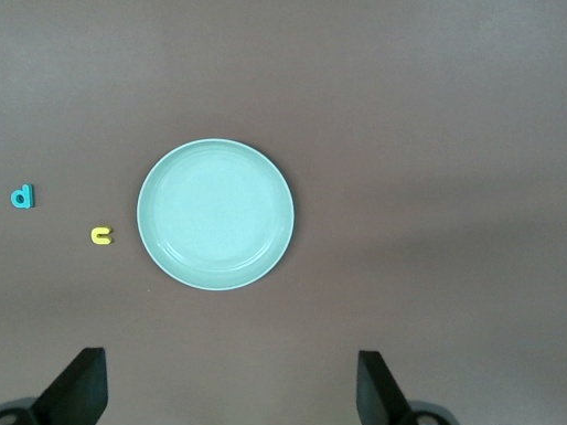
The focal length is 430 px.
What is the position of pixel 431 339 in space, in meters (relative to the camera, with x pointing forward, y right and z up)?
(0.627, 0.214, -0.183)

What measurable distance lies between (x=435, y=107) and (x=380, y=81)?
0.259 ft

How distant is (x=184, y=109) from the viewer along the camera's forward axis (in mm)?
528

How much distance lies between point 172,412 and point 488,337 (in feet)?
1.569

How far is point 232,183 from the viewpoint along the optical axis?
1.803ft

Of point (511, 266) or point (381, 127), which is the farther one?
point (511, 266)

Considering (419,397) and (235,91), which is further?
(419,397)

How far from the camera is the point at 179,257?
22.26 inches

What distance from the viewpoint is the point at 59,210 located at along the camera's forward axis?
551 mm

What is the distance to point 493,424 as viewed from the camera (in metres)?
0.669

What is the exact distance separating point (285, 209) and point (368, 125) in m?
0.151

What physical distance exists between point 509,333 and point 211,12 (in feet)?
1.965

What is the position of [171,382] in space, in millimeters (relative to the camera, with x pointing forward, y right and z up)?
(625, -165, -251)

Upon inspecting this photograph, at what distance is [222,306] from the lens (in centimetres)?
59.8

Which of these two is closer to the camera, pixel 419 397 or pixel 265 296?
pixel 265 296

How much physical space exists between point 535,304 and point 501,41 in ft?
1.194

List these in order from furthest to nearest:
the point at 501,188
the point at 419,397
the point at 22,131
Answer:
the point at 419,397
the point at 501,188
the point at 22,131

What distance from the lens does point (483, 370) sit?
0.644 m

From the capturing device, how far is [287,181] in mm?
558

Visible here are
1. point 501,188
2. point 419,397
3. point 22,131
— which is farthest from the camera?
point 419,397

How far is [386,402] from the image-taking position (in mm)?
117

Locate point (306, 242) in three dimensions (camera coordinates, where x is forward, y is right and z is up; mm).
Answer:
(580, 30, -40)

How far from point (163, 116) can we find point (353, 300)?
1.170 feet
